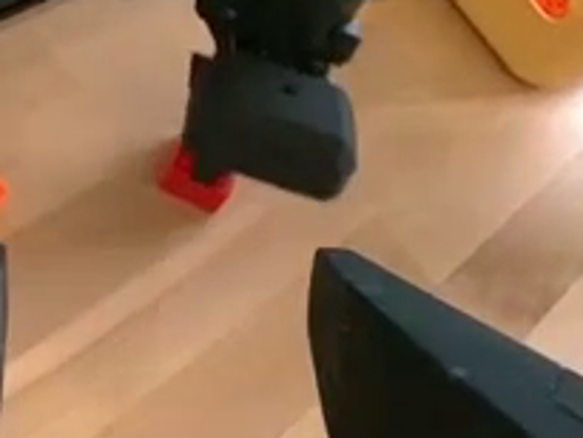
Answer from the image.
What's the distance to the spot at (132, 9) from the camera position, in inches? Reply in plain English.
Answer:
From where the picture was taken, the spot at (132, 9) is about 20 in away.
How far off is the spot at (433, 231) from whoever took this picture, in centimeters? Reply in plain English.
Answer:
The spot at (433, 231) has a depth from the camera of 53 cm.
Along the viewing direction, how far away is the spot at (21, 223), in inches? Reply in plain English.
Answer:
The range from the camera to the spot at (21, 223) is 16 in.
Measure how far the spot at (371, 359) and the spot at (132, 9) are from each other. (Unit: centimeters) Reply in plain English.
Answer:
The estimated distance from the spot at (132, 9) to the spot at (371, 359) is 44 cm.
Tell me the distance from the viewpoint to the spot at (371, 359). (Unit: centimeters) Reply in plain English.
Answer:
The range from the camera to the spot at (371, 359) is 9 cm.
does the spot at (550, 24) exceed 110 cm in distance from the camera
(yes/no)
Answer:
no
